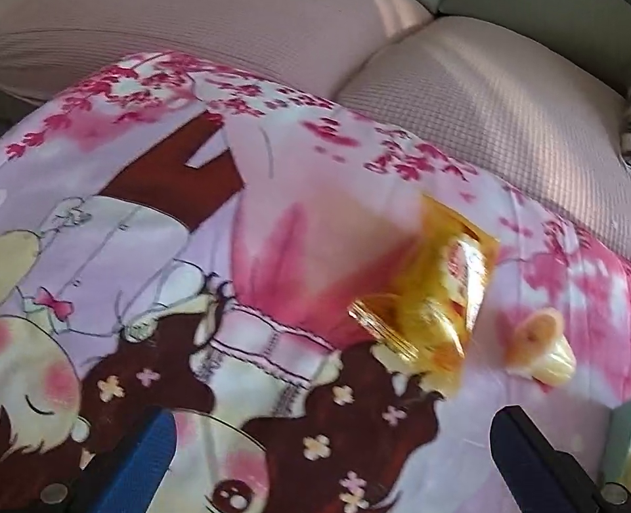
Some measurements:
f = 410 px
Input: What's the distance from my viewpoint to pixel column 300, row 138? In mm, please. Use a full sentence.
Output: From where the picture was taken, pixel column 300, row 138 is about 307 mm away.
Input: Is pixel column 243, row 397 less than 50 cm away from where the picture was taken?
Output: Yep
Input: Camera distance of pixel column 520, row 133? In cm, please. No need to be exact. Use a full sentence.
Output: The camera sees pixel column 520, row 133 at a depth of 38 cm.
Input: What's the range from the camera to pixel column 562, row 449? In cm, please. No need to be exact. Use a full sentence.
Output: Pixel column 562, row 449 lies at roughly 19 cm from the camera.
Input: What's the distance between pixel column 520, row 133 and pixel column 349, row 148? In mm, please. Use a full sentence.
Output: The distance of pixel column 520, row 133 from pixel column 349, row 148 is about 207 mm.
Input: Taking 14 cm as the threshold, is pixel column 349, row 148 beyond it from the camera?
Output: Yep
